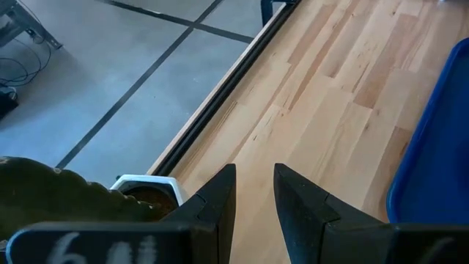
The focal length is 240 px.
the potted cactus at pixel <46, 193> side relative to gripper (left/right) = left
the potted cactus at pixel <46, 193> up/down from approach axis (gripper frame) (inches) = down 1.4
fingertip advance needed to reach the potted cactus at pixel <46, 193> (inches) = 1.4
